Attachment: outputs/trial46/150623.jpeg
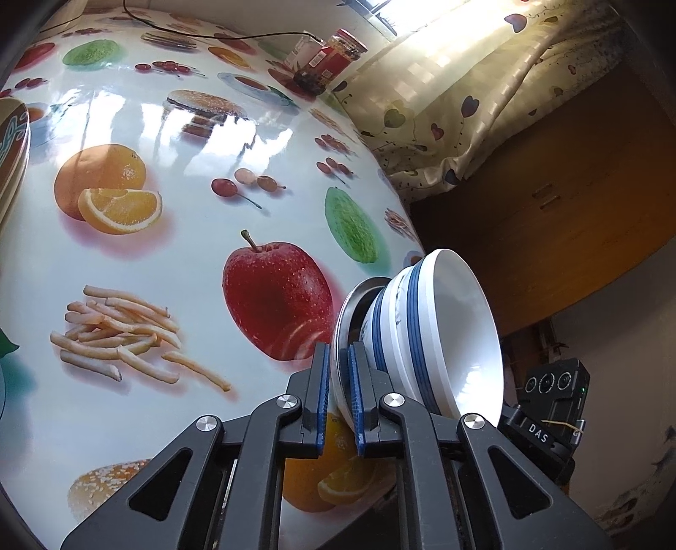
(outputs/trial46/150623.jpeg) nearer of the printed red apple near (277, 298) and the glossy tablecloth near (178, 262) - the glossy tablecloth
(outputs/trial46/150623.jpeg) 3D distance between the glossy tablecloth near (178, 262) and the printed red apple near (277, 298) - 6.5 centimeters
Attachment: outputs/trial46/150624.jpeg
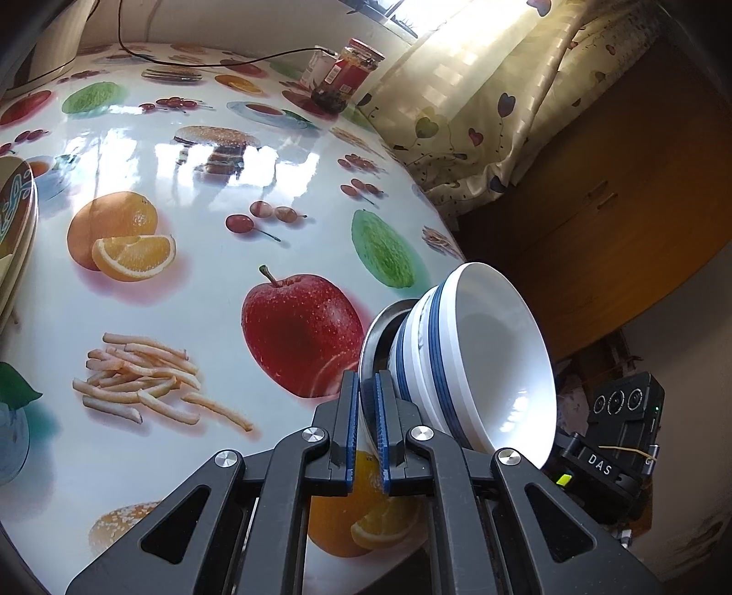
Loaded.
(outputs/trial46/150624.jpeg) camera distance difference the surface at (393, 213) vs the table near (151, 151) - 15.9 centimeters
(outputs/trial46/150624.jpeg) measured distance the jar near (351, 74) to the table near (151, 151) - 33.4 centimeters
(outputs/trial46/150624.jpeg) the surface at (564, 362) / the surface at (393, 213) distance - 109.9 centimeters
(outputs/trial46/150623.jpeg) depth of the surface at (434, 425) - 7.0 centimeters
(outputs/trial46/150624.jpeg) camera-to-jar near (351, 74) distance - 32.8 centimeters
